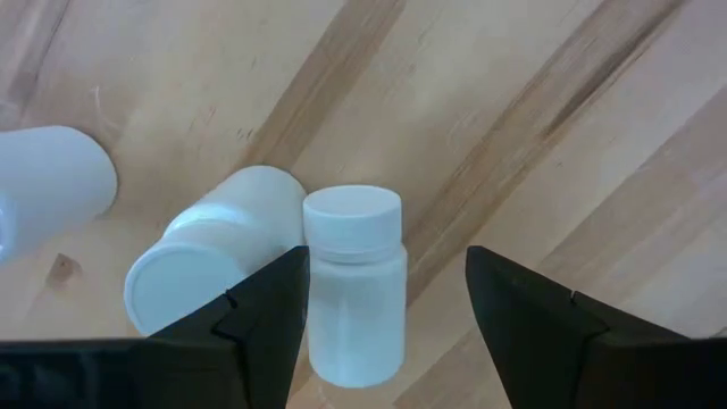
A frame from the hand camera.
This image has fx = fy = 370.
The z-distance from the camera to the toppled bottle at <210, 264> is 0.094 meters.
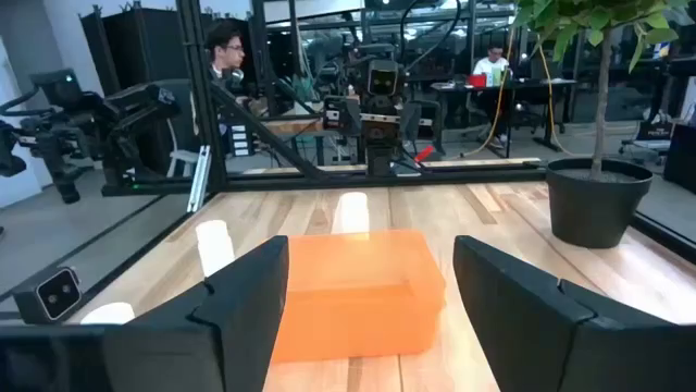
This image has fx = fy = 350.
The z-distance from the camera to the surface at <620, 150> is 3.302 meters.
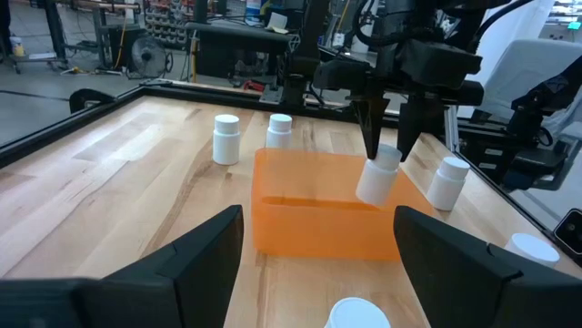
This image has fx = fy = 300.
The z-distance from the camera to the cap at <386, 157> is 0.335 meters.
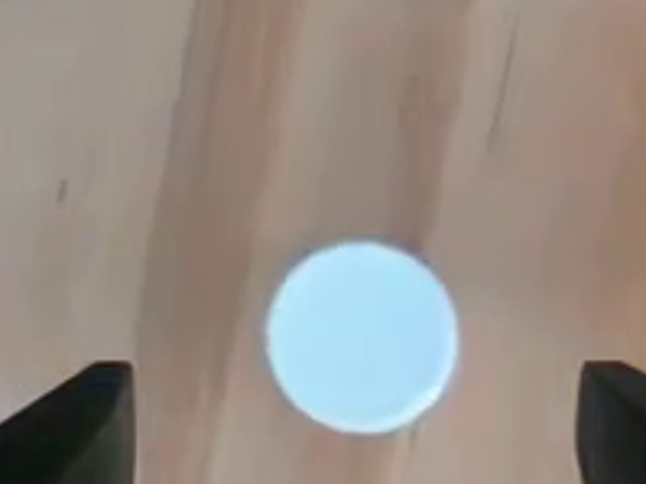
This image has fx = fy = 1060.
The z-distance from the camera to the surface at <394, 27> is 0.282 meters.
